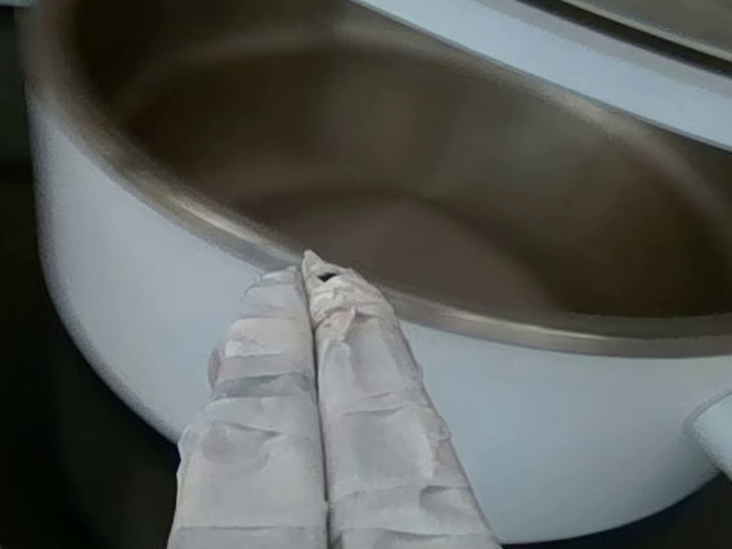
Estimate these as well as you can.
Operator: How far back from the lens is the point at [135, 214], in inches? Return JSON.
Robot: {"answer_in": 8.8}
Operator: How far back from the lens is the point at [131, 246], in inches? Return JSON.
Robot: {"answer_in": 9.2}
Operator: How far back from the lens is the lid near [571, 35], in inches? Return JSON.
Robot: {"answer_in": 8.1}
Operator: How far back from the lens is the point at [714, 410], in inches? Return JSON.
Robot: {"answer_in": 9.6}
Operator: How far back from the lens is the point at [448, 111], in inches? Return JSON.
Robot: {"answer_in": 17.4}
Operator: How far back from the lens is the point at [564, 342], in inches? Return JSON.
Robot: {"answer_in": 8.3}
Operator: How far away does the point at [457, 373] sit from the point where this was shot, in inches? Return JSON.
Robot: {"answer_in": 8.7}
